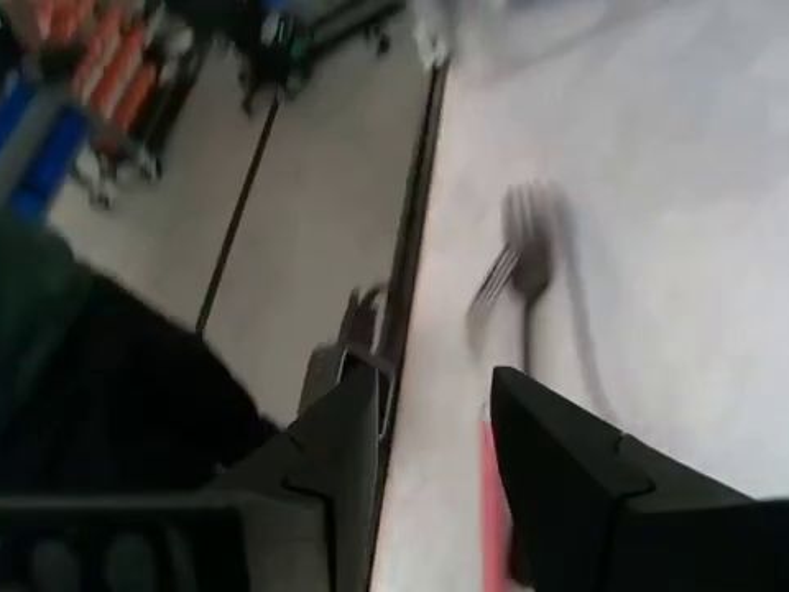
Query: right of the claw: the red handle seen at [485, 492]?
Result: Yes.
Query: Along the approach direction, how far must the gripper still advance to reach the red handle seen at [485, 492] (metres)? Leave out the unit.
Result: 0.106
Query: Which way, up or down in the wrist camera picture, should the jaws move so they point straight at the red handle seen at [485, 492]?
Result: down
